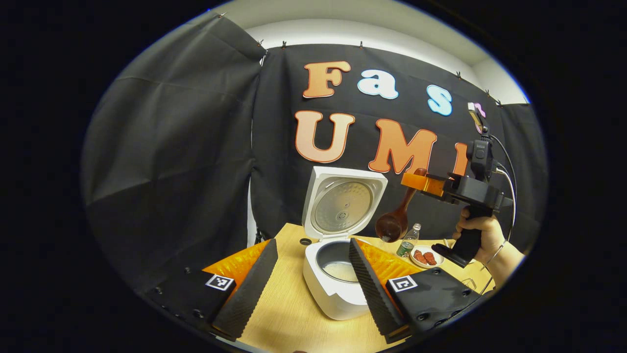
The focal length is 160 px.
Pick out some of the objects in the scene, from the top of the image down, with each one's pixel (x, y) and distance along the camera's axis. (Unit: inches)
orange letter: [320, 73]; 28.5 in
blue letter: [384, 86]; 26.0 in
orange letter: [307, 120]; 31.8 in
orange letter: [392, 140]; 28.0 in
black curtain: [280, 175]; 37.5 in
white rice cooker: [339, 203]; 16.3 in
clear plastic bottle: [409, 241]; 18.6 in

